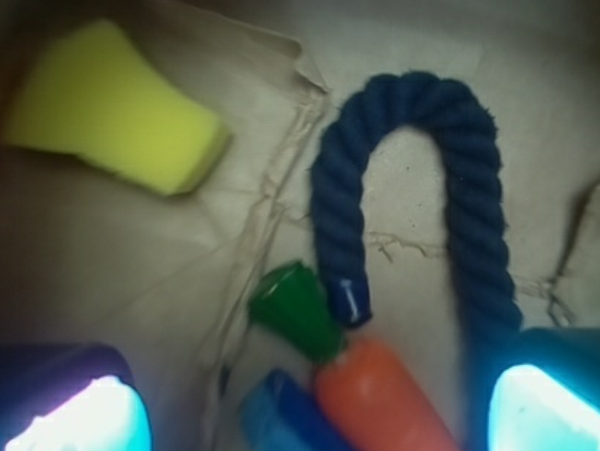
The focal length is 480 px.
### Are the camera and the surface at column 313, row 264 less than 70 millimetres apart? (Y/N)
N

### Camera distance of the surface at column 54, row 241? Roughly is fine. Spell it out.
one hundred fifty-nine millimetres

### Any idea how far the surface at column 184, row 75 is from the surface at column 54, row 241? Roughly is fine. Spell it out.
seventy-one millimetres

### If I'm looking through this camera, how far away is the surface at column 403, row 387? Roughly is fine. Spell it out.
one hundred forty-eight millimetres

